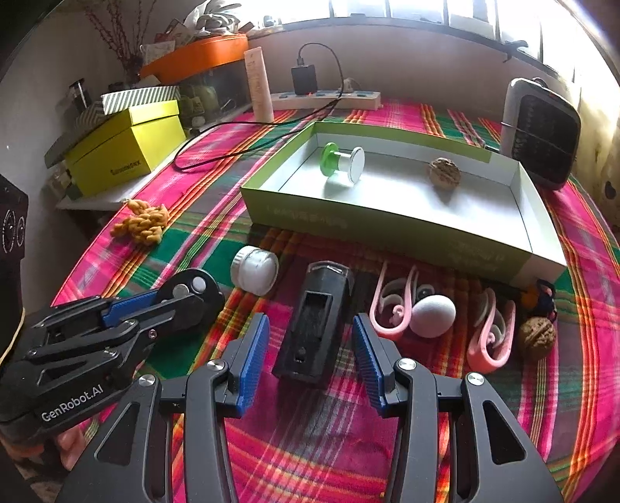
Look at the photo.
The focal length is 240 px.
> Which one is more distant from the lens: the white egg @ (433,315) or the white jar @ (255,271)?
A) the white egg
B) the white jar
B) the white jar
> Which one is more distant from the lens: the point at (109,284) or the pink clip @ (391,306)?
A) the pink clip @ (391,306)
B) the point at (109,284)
B) the point at (109,284)
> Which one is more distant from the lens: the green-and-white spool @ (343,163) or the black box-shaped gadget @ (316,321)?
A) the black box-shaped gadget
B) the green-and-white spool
B) the green-and-white spool
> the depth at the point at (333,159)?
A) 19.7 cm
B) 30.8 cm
A) 19.7 cm
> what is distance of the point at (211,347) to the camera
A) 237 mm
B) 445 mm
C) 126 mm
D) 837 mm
C) 126 mm
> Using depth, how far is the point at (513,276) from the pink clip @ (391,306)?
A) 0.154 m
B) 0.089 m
B) 0.089 m
